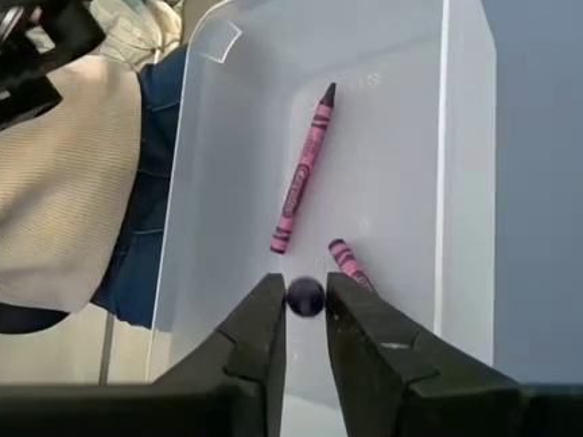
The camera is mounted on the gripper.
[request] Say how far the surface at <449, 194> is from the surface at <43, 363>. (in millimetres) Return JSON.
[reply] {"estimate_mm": 2130}
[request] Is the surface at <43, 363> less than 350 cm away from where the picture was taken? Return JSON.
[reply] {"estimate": true}
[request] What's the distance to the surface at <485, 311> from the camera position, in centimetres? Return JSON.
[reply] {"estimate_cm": 15.8}
